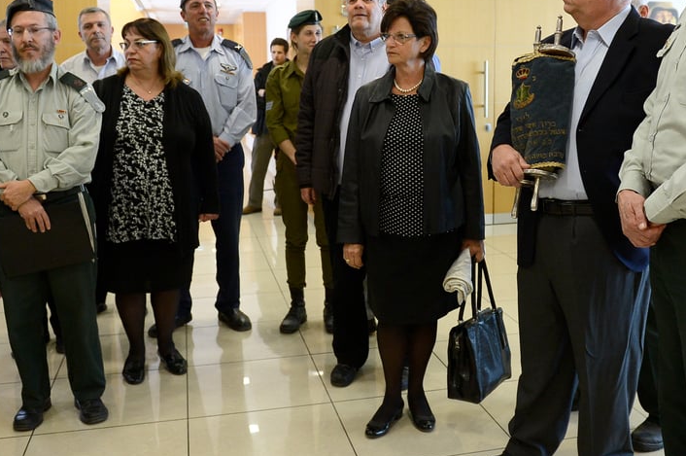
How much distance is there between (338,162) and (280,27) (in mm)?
12006

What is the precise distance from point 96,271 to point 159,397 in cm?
64

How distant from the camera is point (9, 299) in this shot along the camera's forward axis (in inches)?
122

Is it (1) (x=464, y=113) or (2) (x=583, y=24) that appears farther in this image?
(1) (x=464, y=113)

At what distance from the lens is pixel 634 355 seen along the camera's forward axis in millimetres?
2456

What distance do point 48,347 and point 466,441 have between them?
249 cm

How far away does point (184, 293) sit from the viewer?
14.6 ft

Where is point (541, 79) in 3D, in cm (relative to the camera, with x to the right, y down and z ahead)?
(63, -47, 226)

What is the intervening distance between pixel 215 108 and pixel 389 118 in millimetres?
1730

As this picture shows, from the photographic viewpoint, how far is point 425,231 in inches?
110

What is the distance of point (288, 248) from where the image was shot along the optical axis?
4433 mm

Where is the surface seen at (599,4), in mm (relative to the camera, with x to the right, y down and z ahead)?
(788, -688, 2171)

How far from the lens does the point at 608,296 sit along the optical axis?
90.7 inches

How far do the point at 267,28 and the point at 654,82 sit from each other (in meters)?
16.2

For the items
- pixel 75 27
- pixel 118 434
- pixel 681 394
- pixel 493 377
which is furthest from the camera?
pixel 75 27

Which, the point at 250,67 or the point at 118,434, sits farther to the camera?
the point at 250,67

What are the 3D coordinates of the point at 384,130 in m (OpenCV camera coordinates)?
(0.16, -0.38, 2.81)

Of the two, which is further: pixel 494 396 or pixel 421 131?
pixel 494 396

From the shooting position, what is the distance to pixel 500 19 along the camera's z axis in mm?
7888

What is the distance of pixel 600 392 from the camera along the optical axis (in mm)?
2383

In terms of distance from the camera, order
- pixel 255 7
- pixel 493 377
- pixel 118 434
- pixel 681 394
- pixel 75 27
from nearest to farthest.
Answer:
1. pixel 681 394
2. pixel 493 377
3. pixel 118 434
4. pixel 75 27
5. pixel 255 7

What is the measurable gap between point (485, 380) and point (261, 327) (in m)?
2.07

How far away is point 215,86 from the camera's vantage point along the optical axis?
14.0 feet
